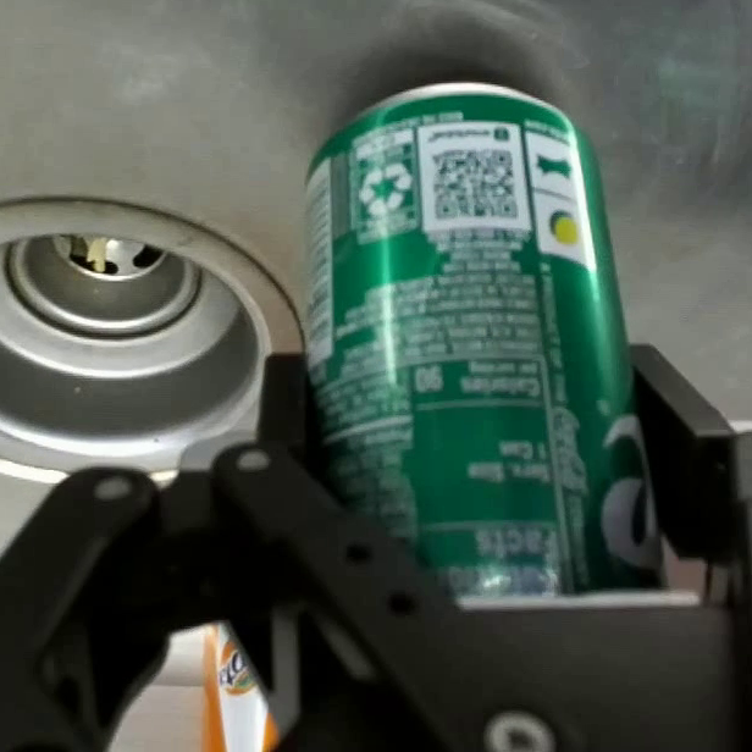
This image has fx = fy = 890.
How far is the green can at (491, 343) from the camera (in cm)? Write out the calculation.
Physical span: about 5.2 cm
Opposite edges: (310, 372), (622, 323)
Span in the image = sqrt((622 - 310)^2 + (372 - 323)^2) = 316 px
Depth = focal length * physical span / span in the image = 890 * 5.2 / 316 = 14.6 cm
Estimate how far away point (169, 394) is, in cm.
28.5
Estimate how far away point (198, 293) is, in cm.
27.4
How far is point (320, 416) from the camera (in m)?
0.148
